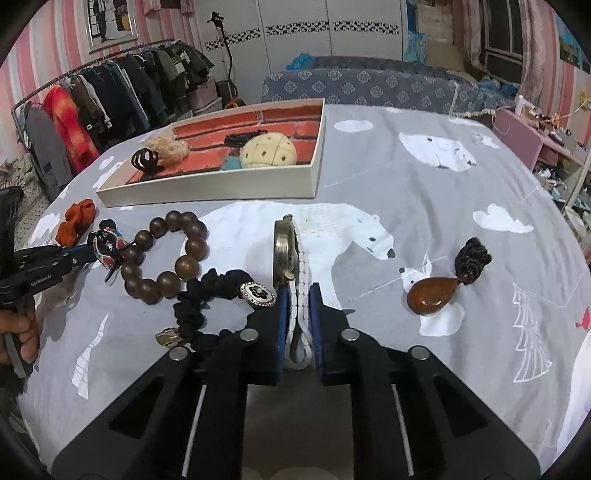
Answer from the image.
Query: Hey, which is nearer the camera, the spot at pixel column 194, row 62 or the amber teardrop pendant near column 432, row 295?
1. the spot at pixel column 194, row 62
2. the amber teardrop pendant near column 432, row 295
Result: 2. the amber teardrop pendant near column 432, row 295
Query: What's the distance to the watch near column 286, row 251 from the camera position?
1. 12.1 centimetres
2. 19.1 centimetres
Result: 1. 12.1 centimetres
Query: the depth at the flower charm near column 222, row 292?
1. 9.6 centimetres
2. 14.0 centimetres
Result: 2. 14.0 centimetres
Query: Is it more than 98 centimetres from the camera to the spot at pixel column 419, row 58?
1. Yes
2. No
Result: 1. Yes
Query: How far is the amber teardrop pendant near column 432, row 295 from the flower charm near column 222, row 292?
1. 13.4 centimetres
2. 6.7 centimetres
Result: 1. 13.4 centimetres
